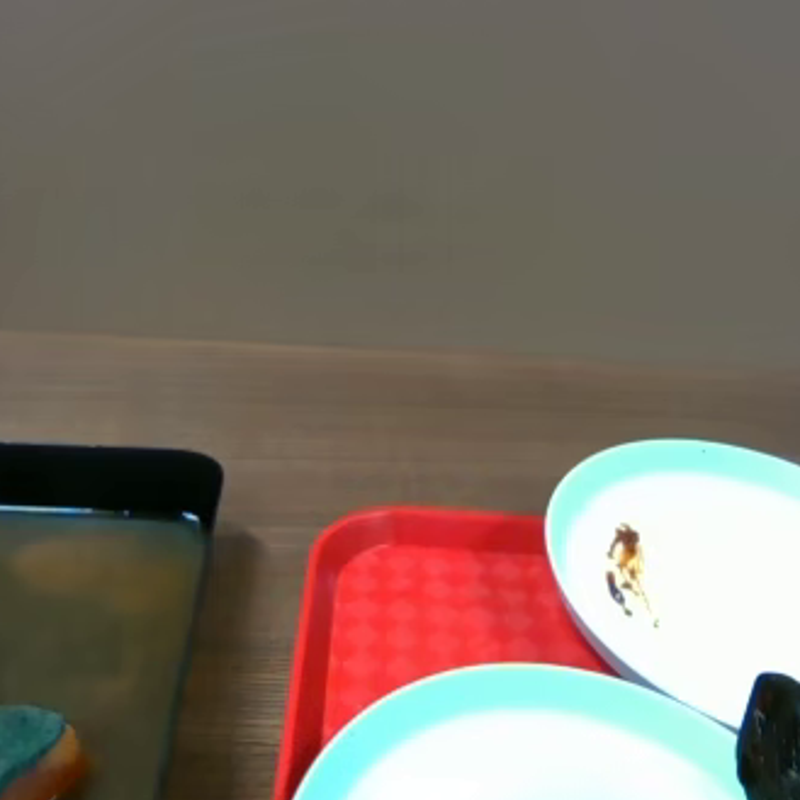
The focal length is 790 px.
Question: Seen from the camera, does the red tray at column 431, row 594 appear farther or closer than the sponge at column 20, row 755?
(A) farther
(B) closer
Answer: (A) farther

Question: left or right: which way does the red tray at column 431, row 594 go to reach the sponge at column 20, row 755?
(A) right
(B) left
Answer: (B) left

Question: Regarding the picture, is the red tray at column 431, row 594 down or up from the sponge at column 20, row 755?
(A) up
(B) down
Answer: (A) up

